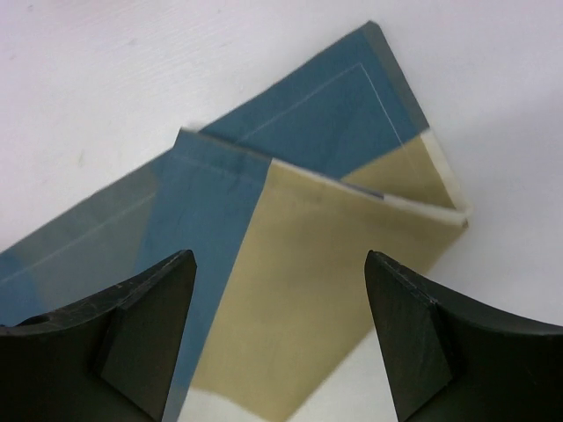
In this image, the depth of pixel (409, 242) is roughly 22.9 centimetres.
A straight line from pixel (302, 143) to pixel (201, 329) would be 15.3 centimetres long.
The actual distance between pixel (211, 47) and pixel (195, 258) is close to 14.7 centimetres.
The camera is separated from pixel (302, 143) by 23.2 centimetres.
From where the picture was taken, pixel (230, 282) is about 25.0 centimetres away.
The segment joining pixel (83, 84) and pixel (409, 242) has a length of 25.6 centimetres.
